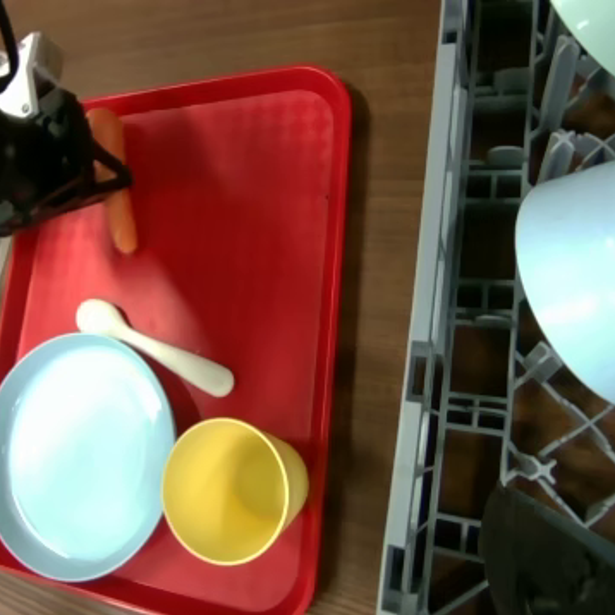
What is the red tray at (237, 140)'s position relative to the fingertips, in the tool frame? I need it in millimeters. Number only. Positive means right and up and forward.
Answer:
(7, 8, 393)
I want to know the distance between the gripper fingertips and the light-blue plate at (78, 440). I need it in millimeters. Number only.
Answer:
379
